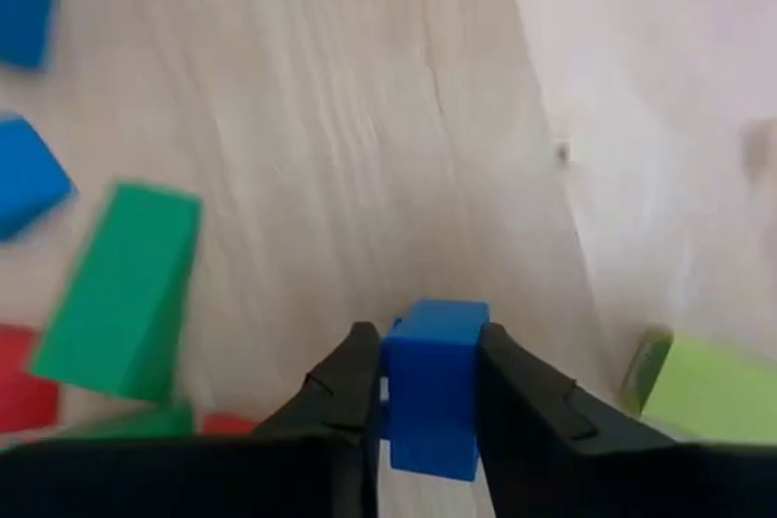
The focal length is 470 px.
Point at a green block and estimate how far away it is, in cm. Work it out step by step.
Pixel: (123, 308)
Edges: (100, 391), (133, 185)
Apparent size = √((133 - 100)² + (391 - 185)²) = 209 px
Real size ≈ 6.0 cm
Depth = focal length · real size / apparent size = 470 · 6.0 / 209 = 13.5 cm
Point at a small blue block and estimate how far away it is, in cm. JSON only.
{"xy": [432, 377], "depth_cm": 9.2}
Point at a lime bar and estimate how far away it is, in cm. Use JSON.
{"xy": [734, 392], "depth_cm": 11.2}
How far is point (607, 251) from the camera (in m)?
0.129
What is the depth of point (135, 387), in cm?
12.7
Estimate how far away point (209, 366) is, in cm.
14.3
